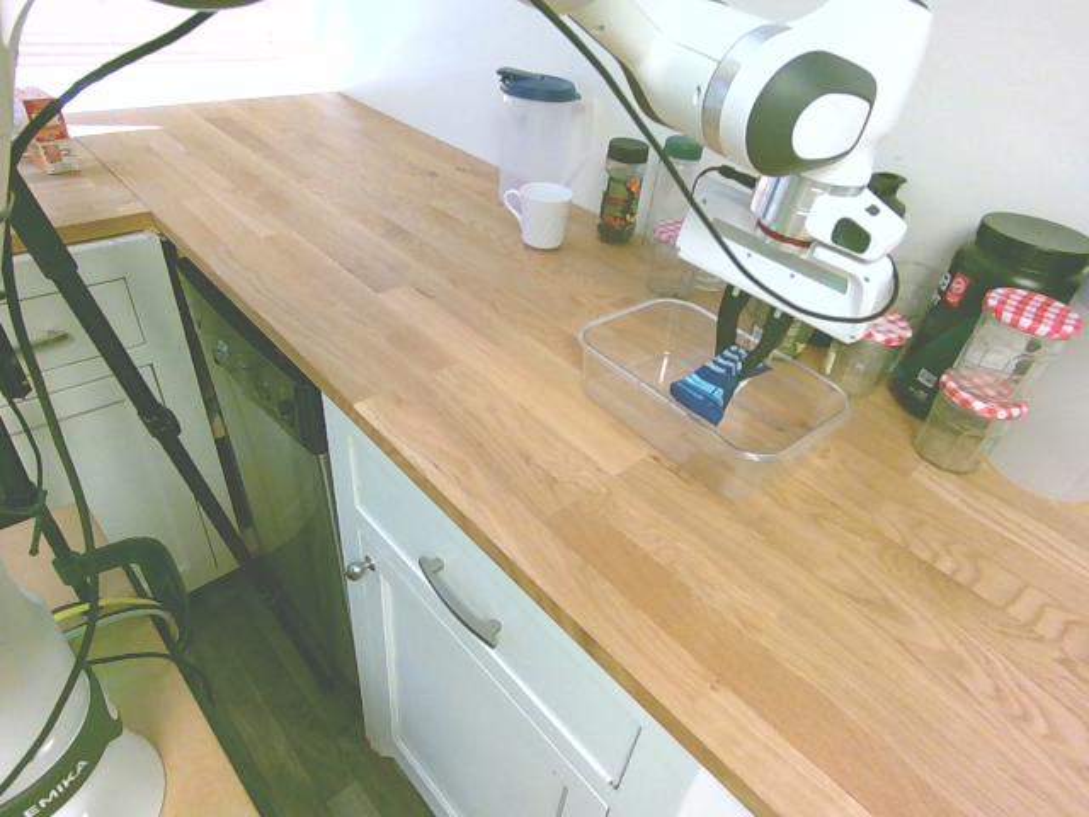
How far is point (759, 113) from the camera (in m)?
0.44
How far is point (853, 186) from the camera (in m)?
0.53
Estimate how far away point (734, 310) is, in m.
0.65
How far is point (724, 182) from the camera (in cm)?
61.5
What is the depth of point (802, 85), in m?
0.43
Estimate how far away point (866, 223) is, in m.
0.52
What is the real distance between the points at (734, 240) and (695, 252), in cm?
4.4
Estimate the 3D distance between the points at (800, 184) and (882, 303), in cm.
12.4
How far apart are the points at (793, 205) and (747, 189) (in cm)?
7.3
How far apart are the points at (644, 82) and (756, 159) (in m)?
0.12
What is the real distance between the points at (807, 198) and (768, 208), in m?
0.03
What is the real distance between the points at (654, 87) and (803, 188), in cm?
14.3
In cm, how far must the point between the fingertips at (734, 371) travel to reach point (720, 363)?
1.9
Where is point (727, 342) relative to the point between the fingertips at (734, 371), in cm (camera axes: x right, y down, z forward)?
-1.3, -2.8, -2.1
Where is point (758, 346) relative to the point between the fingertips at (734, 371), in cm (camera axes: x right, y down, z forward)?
1.1, -2.3, -4.3
